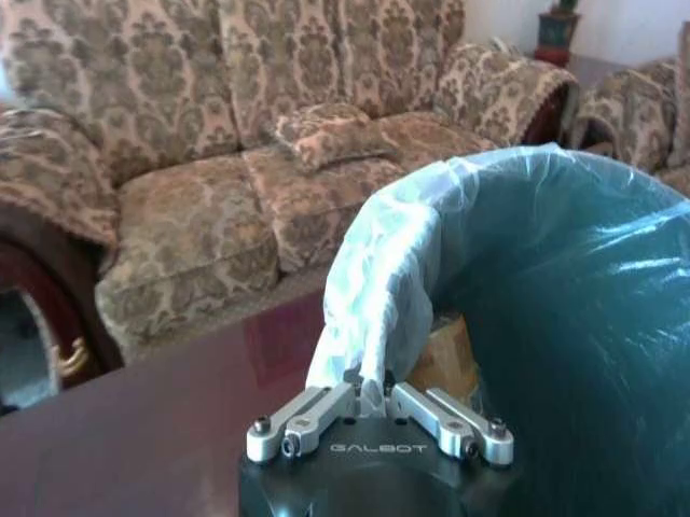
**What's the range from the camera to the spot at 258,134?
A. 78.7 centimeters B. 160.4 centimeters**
B

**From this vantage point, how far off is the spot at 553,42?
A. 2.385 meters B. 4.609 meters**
A

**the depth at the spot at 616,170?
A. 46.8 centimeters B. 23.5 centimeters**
B

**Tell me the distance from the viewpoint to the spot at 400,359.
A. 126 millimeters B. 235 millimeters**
B

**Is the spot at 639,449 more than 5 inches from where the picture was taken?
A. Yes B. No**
A

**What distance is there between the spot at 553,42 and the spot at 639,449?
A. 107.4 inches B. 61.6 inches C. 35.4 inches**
A

